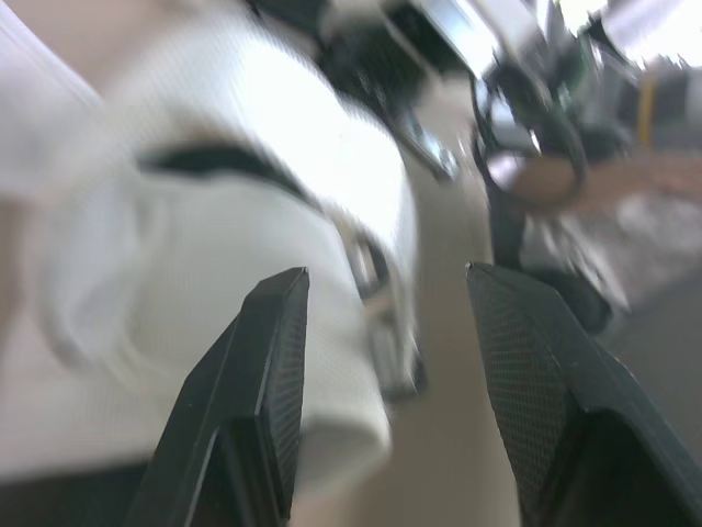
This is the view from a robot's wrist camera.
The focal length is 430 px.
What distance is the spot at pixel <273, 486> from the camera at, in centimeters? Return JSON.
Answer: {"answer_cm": 6.3}
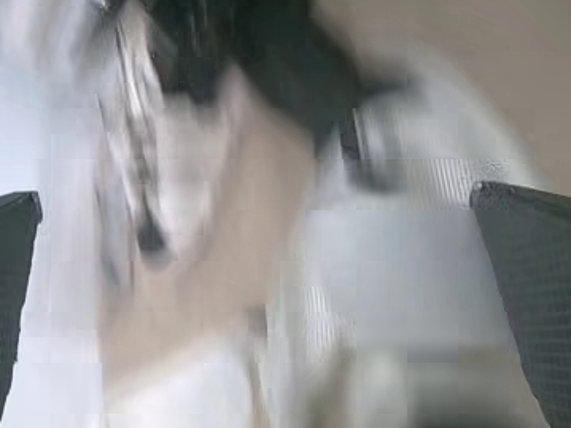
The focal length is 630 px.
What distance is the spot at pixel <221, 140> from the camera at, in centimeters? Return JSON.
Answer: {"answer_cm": 41.2}
